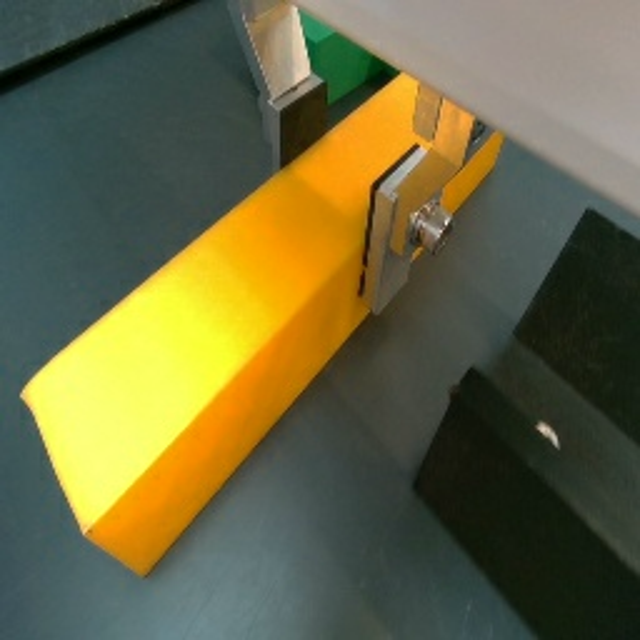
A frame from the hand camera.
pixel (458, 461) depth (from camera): 0.097 metres.
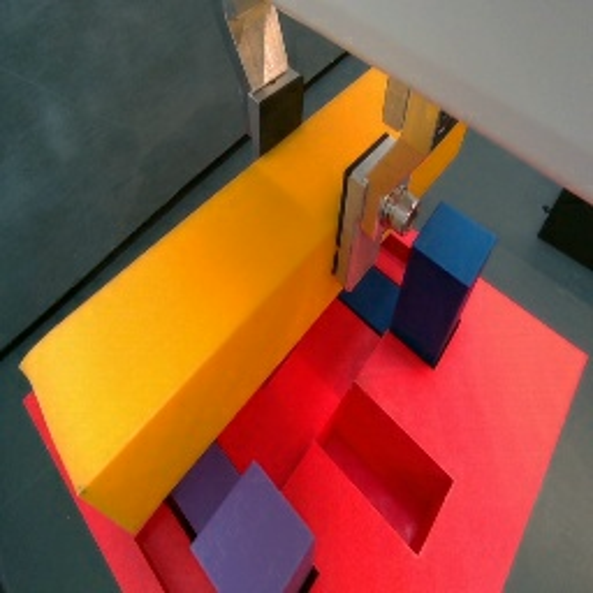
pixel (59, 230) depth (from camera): 0.295 metres.
